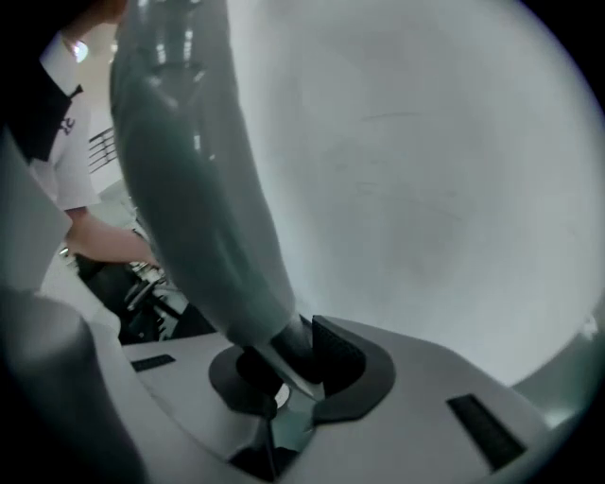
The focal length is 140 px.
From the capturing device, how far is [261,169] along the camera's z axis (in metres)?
0.47

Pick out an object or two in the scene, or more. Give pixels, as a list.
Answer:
- broom handle (189, 188)

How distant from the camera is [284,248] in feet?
2.12
